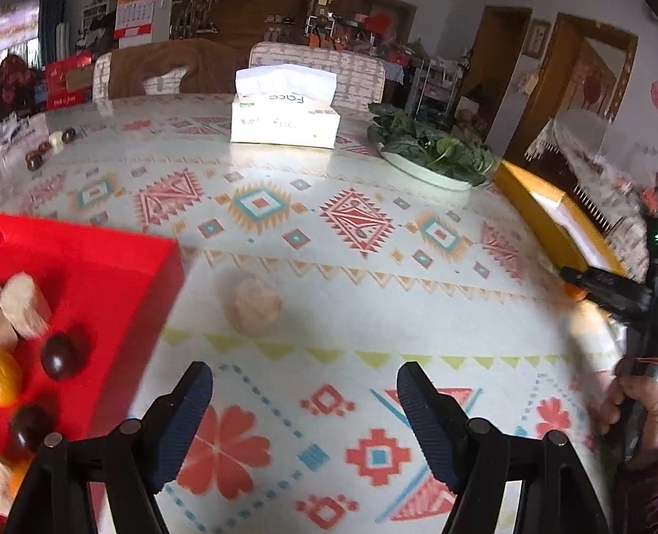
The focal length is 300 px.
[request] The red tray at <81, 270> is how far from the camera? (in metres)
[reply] 0.157 m
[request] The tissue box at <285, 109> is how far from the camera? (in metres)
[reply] 0.321 m
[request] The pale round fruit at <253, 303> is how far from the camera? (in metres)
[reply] 0.159 m
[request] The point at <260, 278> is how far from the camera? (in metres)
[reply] 0.196 m
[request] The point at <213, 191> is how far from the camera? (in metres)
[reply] 0.257 m
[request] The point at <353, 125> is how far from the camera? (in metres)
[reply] 0.486 m
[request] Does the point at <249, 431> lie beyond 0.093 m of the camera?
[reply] Yes
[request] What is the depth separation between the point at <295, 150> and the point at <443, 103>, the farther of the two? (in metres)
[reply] 2.824 m
